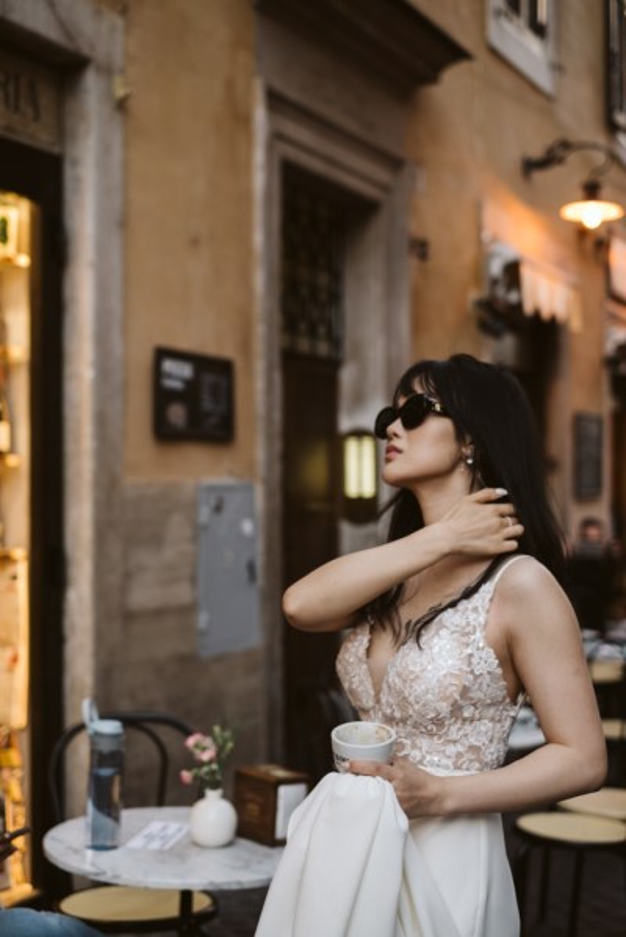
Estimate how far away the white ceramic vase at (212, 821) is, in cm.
318.4
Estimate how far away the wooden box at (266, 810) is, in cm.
323.0
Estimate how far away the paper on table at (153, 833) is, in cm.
328.7
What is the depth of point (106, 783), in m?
3.186
